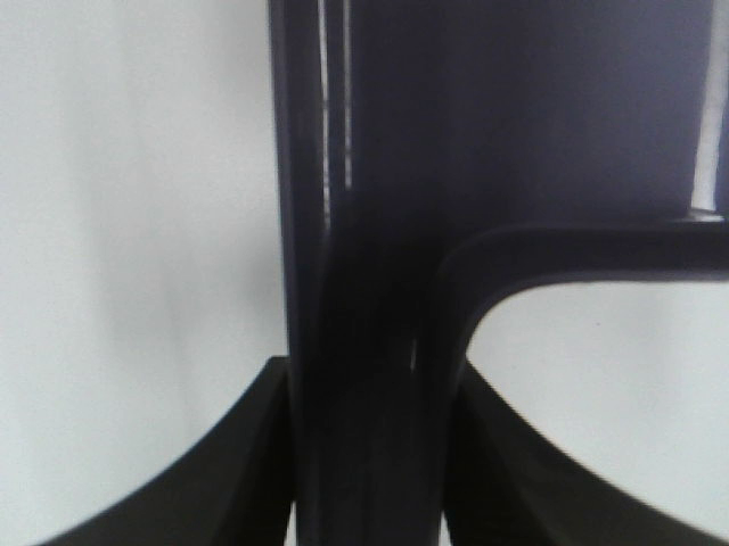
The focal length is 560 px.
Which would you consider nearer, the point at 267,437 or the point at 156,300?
the point at 267,437

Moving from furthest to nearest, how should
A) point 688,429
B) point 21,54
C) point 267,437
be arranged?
point 688,429 > point 21,54 > point 267,437

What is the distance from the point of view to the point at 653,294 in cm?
19.4

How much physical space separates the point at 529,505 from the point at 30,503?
190 millimetres

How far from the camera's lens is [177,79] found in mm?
167

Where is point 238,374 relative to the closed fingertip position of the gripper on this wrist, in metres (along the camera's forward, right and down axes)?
(0.067, -0.041, 0.010)

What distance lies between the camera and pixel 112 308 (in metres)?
0.180

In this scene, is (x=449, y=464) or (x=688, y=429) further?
(x=688, y=429)

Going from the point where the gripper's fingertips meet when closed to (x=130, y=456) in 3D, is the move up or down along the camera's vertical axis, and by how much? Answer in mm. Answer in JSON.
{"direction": "down", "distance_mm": 38}

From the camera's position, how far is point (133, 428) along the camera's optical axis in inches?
7.42

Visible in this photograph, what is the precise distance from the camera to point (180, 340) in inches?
7.23

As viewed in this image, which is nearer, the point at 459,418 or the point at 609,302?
the point at 459,418

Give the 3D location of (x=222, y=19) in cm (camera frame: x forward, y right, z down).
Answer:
(16.4, -4.1, -6.6)

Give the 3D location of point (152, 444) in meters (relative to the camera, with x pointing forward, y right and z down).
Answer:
(0.190, -0.071, 0.066)

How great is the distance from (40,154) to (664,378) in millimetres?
218

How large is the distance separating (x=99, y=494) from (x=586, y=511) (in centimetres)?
18.0

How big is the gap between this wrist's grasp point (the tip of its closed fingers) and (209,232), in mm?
82

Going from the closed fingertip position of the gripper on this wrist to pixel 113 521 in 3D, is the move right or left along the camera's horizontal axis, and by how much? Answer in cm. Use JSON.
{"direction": "left", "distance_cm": 2.8}

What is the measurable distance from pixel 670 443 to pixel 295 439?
0.528 feet

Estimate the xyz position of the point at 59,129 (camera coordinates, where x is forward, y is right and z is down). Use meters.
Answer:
(0.167, -0.089, -0.035)

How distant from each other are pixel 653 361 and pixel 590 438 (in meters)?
0.035

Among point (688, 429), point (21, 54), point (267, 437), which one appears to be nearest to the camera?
point (267, 437)

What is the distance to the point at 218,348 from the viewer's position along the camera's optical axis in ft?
0.607

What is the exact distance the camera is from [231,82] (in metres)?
0.168

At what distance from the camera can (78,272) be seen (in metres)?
0.176

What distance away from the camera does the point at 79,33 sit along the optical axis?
16.2 cm

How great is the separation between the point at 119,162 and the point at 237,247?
0.043 meters
